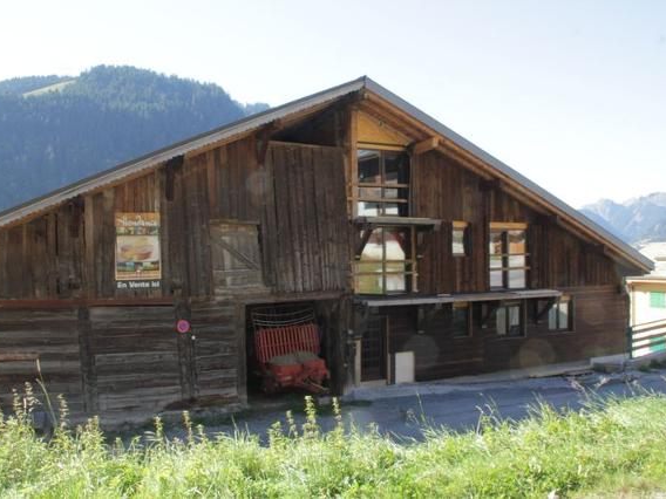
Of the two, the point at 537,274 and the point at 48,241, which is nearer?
the point at 48,241

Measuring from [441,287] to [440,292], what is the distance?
0.17 metres

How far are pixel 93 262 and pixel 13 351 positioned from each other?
8.65ft

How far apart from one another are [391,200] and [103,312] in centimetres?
884

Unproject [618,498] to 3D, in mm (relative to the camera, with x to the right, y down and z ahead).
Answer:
(3032, 2646, 6329)

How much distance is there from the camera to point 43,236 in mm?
13546

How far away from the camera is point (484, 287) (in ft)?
65.4

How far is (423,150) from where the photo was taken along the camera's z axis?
1841 cm

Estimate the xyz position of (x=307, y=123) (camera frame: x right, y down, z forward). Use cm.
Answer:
(-80, -397, 1860)

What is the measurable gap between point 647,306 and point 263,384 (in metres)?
26.5

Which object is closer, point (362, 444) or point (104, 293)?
point (362, 444)

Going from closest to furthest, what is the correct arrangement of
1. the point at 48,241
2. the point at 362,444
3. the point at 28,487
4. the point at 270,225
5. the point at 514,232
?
1. the point at 28,487
2. the point at 362,444
3. the point at 48,241
4. the point at 270,225
5. the point at 514,232

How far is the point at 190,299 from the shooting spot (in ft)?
49.2

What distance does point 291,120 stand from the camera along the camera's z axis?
1625 cm

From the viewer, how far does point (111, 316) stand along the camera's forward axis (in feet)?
46.8

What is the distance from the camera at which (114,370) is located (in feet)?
46.9

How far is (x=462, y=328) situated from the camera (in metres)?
20.4

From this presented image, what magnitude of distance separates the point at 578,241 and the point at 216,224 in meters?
14.0

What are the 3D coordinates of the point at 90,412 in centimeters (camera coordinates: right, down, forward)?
(-577, 390, 1398)

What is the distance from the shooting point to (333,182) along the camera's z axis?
17112 mm

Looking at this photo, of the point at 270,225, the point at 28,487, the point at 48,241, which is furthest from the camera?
the point at 270,225

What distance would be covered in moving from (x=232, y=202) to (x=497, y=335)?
1093 centimetres

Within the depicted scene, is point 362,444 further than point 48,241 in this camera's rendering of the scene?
No
